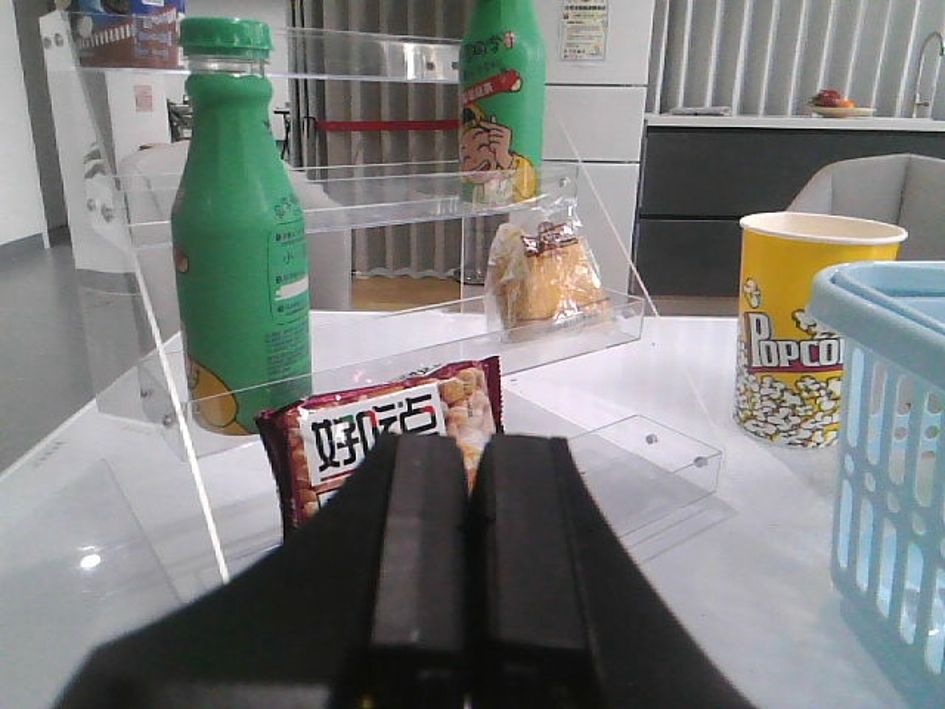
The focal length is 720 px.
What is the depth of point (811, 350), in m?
0.56
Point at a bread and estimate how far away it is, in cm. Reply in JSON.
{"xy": [545, 282], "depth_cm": 50.3}
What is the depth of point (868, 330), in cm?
32.2
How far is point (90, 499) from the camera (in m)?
0.51
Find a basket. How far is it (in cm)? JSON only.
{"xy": [886, 445], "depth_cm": 34.7}
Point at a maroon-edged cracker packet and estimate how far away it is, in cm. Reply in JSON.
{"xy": [350, 426], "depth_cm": 36.3}
